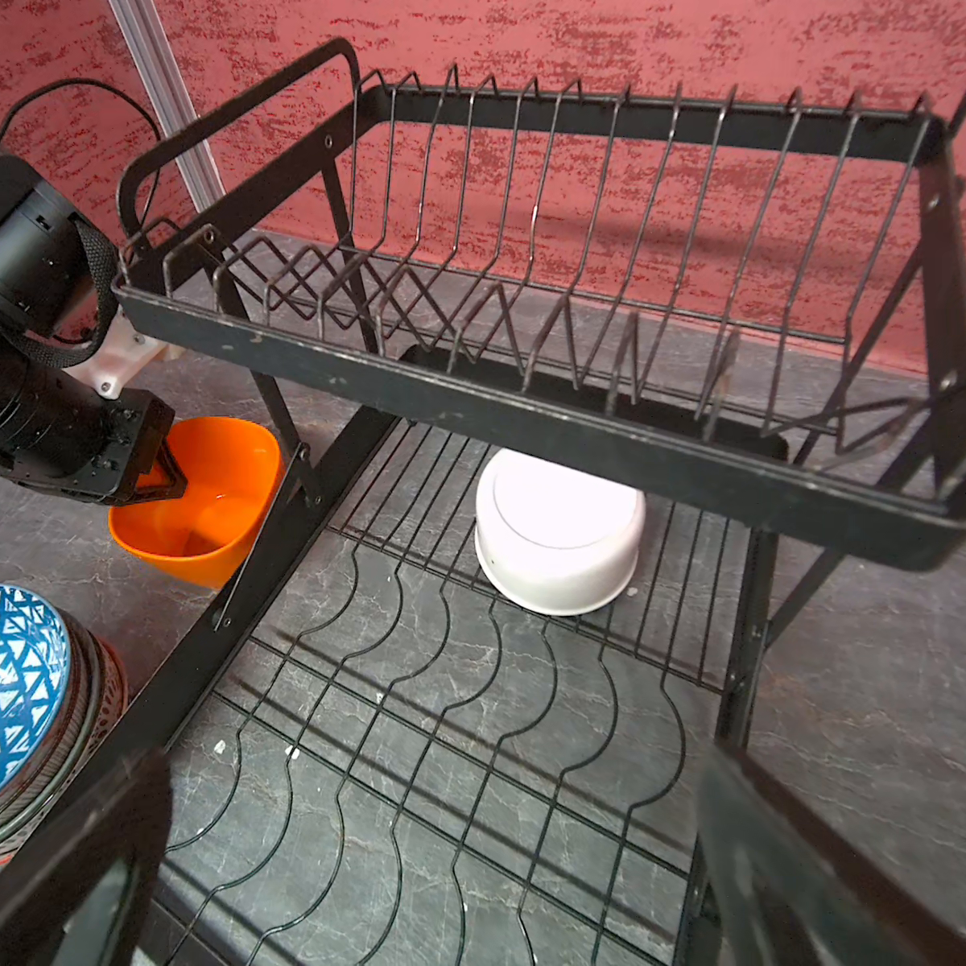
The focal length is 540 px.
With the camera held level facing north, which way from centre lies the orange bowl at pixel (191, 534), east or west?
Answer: West
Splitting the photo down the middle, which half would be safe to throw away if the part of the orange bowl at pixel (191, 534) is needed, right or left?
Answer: Right
